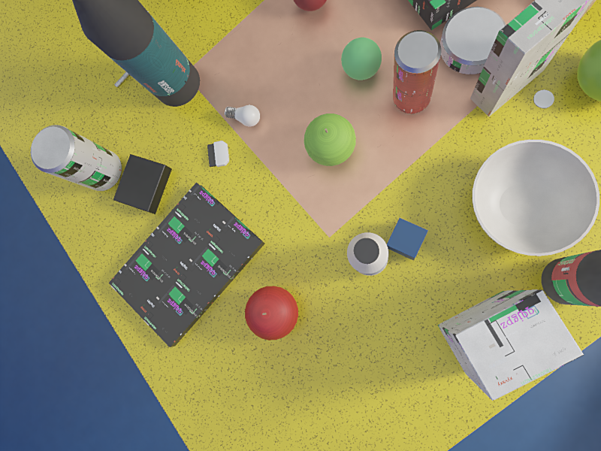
Tell me how far it is between pixel (123, 179) and pixel (547, 335). (Unit: cm) Tell me briefly. A straight line from pixel (123, 179) to pixel (547, 335) would be 59.1 centimetres long.
I want to know how far the bottle near (367, 253) is from the camera. (Unit: cm) Tell me briefly. Relative to the camera, the bottle near (367, 253) sits at a depth of 55.1 centimetres.
distance from camera to the can near (75, 158) (cm)? Tell me briefly. The depth of the can near (75, 158) is 63.0 centimetres.
